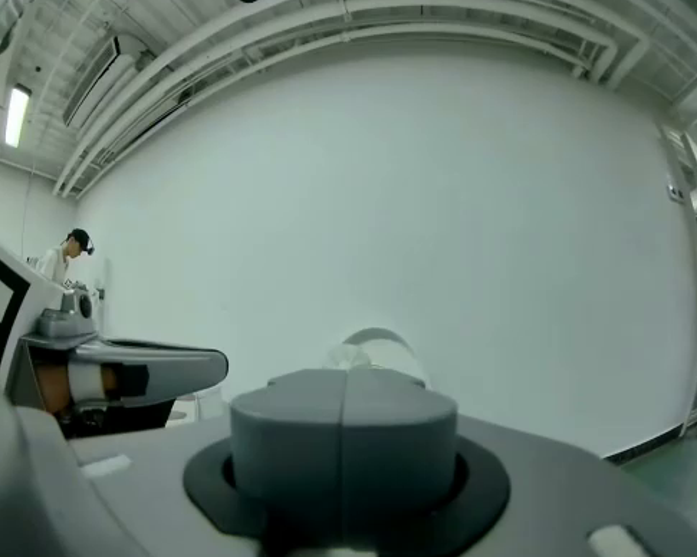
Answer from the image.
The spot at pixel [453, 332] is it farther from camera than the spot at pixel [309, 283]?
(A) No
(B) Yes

A

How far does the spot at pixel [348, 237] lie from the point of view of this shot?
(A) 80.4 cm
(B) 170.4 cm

A

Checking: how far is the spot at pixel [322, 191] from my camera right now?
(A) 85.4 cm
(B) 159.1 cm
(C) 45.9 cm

A

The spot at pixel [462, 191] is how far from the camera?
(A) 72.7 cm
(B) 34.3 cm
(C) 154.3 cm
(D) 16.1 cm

A

